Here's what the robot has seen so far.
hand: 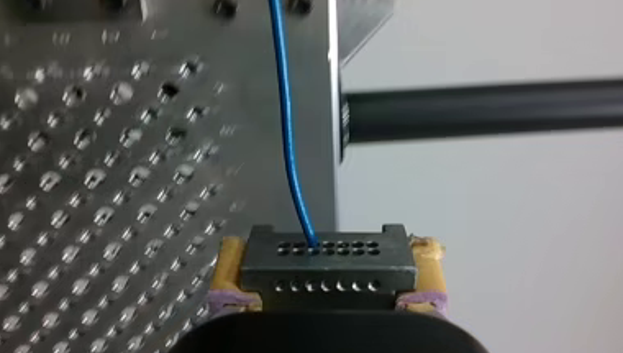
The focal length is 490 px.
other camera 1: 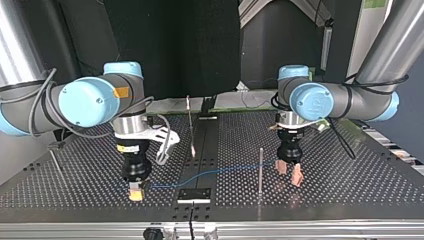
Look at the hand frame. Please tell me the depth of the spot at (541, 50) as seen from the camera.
10.4 in.
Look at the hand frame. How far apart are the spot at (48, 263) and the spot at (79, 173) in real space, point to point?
2.1 in.
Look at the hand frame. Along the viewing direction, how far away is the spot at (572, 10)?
10.1 in.
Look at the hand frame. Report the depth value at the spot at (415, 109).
10.3 in.
